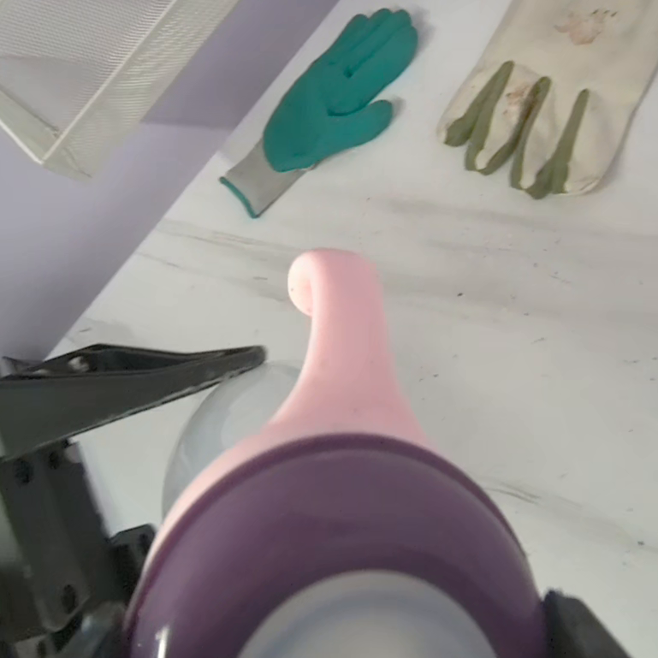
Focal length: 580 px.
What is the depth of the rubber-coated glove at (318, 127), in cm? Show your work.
Real span ≈ 21.9 cm
Edge pixels: (246, 207), (413, 24)
Span in the image = sqrt((413 - 246)^2 + (207 - 24)^2) = 248 px
Depth = focal length * real span / span in the image = 580 * 21.9 / 248 = 51.2 cm
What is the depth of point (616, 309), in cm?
37.5
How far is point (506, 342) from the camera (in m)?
0.401
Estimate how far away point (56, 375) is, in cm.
17.0
